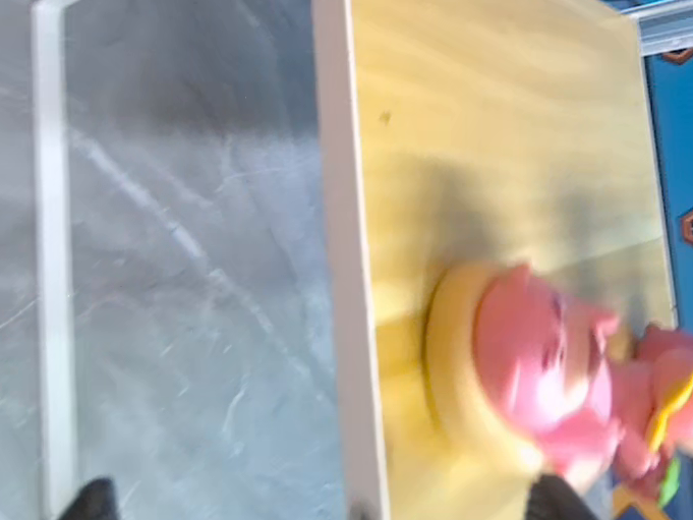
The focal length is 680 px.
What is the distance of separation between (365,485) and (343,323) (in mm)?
36

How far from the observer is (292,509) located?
39.1cm

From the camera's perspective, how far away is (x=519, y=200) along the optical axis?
247 mm

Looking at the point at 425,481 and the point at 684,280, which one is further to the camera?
the point at 684,280

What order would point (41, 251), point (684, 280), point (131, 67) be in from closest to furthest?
point (41, 251) < point (131, 67) < point (684, 280)

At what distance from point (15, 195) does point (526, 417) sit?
0.664 feet

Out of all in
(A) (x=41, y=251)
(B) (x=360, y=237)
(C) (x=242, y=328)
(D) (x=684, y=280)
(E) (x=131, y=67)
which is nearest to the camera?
(B) (x=360, y=237)

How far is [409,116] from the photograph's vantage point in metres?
0.191

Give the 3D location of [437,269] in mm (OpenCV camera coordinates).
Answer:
(26, 1, 201)

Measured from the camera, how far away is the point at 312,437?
1.329ft

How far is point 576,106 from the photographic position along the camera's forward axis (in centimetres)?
30.3

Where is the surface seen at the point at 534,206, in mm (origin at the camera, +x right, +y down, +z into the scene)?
(70, -21, 260)

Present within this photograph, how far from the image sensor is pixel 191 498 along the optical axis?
33.7 cm

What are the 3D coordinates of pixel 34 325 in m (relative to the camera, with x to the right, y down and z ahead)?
(-0.122, 0.022, 0.273)

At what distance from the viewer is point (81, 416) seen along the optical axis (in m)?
0.291

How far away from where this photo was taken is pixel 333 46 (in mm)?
172

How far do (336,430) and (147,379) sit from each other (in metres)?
0.140

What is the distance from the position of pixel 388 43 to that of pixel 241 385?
221 mm

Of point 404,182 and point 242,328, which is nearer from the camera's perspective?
point 404,182

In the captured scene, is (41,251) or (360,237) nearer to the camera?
(360,237)

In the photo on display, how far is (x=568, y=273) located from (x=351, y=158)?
0.466 ft

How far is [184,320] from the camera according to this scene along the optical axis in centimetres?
33.2

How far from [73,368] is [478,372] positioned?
0.178 m
